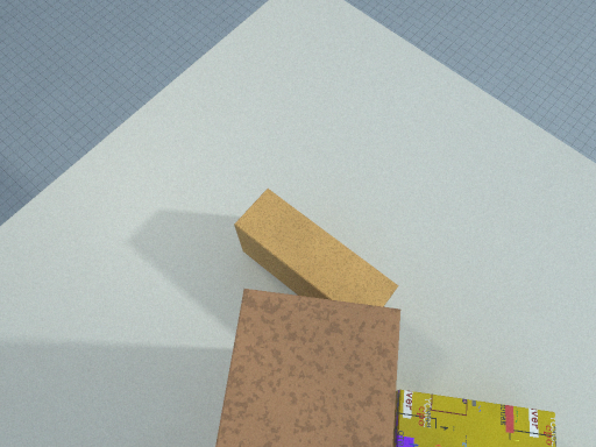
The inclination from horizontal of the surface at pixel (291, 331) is 0 deg.
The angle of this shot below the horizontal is 68 deg.
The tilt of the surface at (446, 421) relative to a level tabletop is 0 deg.
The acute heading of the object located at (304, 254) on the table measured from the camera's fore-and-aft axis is 50 deg.
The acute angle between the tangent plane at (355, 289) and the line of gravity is 90 deg.
